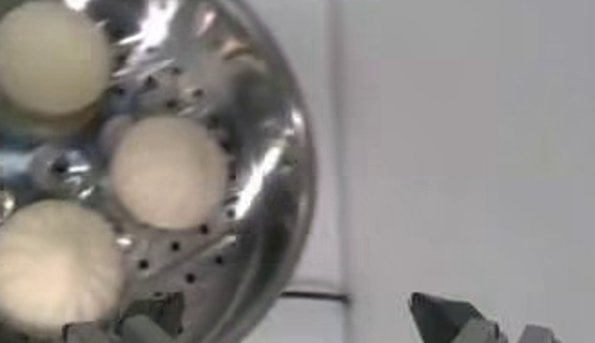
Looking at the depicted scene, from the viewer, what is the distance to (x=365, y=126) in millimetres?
676

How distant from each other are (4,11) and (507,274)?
0.401 metres

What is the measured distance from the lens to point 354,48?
2.434ft

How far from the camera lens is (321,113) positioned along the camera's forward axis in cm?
71.2

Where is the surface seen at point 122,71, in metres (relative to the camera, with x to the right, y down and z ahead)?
(-0.126, -0.072, 0.427)

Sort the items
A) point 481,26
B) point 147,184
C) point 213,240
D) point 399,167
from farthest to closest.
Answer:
point 399,167 → point 481,26 → point 213,240 → point 147,184

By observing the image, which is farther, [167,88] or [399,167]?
[399,167]

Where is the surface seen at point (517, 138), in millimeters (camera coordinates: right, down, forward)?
(168, -25, 466)

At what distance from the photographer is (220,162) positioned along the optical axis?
0.392 m

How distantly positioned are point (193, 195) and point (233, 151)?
0.075 meters

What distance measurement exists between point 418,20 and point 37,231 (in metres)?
0.460

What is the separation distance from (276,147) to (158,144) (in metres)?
0.078

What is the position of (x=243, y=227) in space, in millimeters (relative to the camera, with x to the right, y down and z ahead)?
(-38, 39, 415)

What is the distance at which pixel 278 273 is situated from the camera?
34.5cm

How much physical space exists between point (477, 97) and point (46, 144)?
13.67 inches

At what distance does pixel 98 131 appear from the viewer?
1.314ft

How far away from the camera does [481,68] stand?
526 millimetres

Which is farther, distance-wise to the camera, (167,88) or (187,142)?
(167,88)

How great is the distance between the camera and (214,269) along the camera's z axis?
39.9cm

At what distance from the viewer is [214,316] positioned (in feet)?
1.250

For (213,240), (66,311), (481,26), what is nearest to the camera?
(66,311)

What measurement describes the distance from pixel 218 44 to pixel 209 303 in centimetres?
18.4

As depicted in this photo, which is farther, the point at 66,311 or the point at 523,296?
the point at 523,296
